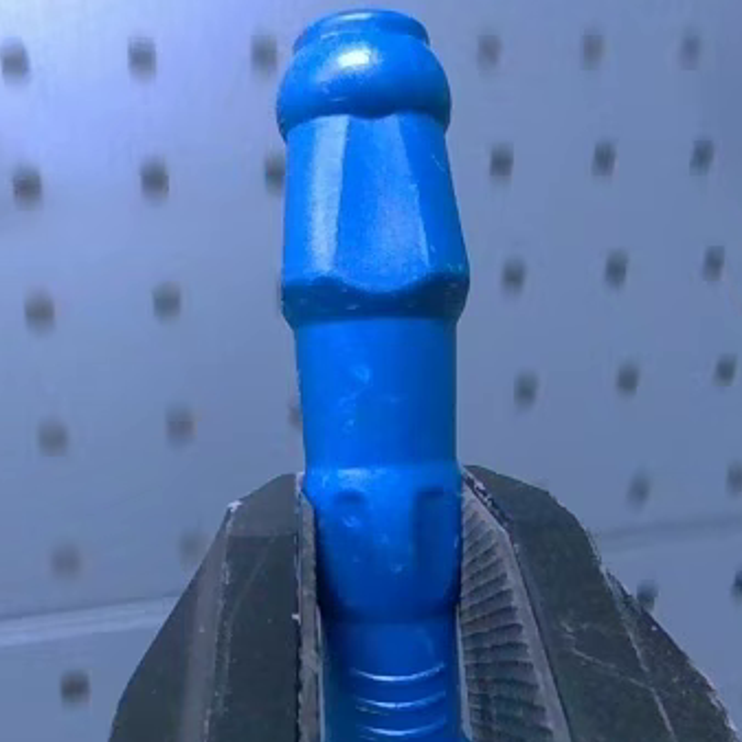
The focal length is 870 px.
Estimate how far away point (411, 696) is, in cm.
9.3
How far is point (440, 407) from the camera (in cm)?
9.4
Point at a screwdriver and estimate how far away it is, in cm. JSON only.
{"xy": [374, 244], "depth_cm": 9.0}
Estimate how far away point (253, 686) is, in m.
0.07
